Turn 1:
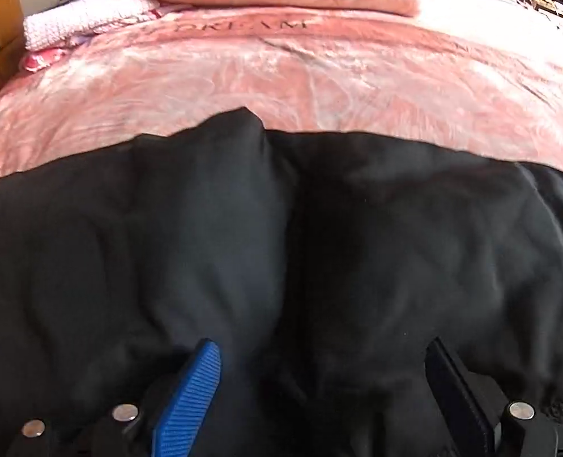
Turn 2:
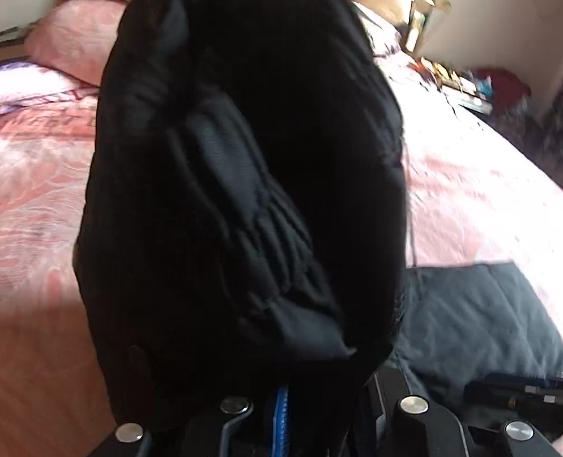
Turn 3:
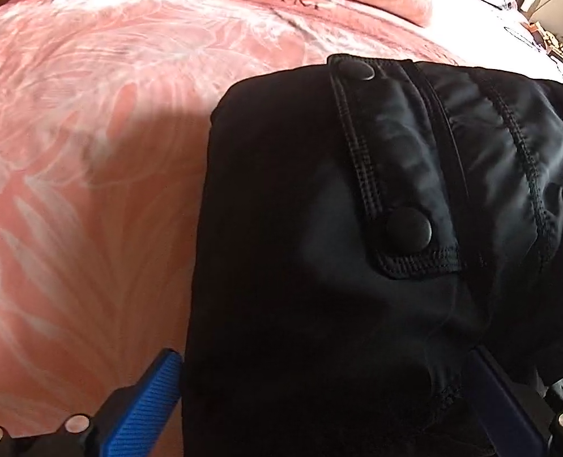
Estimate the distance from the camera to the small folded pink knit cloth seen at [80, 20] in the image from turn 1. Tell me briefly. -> I'd say 474 mm.
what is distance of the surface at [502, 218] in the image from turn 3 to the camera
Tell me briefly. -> Close to 117 mm.
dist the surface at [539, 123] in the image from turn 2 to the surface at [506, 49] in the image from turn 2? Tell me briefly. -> My estimate is 816 mm.
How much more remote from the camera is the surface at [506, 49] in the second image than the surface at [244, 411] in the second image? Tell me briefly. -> Something like 1807 mm.
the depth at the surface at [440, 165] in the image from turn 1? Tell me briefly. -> I'd say 188 mm.
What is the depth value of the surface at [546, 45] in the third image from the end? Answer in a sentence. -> The surface at [546, 45] in the third image from the end sits about 541 mm away.
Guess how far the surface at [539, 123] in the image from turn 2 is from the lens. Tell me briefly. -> Roughly 2283 mm.
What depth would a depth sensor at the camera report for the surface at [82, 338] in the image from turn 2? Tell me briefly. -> It's about 234 mm away.
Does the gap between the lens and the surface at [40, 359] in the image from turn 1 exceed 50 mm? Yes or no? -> yes
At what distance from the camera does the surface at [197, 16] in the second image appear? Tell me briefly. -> 96 mm from the camera.
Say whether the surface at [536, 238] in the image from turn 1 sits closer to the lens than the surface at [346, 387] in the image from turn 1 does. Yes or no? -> no
